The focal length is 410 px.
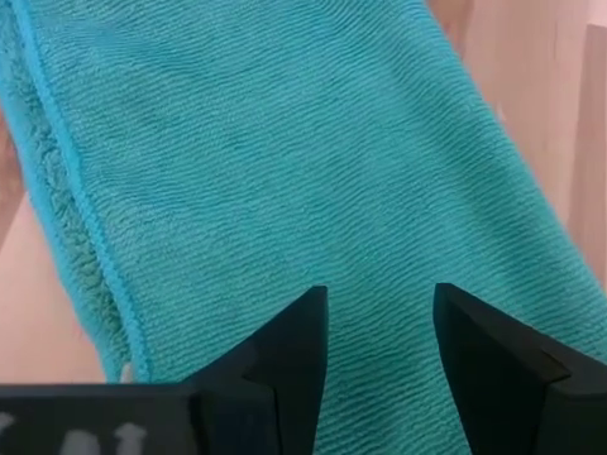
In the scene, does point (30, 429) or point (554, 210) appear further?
point (554, 210)

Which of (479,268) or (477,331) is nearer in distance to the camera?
(477,331)

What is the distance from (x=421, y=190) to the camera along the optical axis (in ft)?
0.43

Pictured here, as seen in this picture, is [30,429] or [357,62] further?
[357,62]

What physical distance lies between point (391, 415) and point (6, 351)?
0.12 meters

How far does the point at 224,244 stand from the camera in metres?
0.13

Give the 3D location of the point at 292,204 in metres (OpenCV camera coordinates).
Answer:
(-0.003, -0.007, 0.130)

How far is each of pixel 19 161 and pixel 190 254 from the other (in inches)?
2.77

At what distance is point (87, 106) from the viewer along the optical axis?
13.9 centimetres

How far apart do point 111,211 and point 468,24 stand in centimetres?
14.3

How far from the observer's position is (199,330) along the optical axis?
0.12 meters

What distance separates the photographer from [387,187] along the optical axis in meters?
0.13

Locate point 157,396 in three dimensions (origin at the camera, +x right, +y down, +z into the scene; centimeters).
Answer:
(-1.2, 1.4, 3.6)

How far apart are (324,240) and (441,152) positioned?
0.05 metres

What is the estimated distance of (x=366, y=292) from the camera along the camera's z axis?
0.12m

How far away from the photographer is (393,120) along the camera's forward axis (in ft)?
0.46

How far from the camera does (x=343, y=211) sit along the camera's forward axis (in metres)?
0.13

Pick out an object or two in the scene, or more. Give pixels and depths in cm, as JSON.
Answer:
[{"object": "teal towel", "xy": [275, 164], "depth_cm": 13.5}]
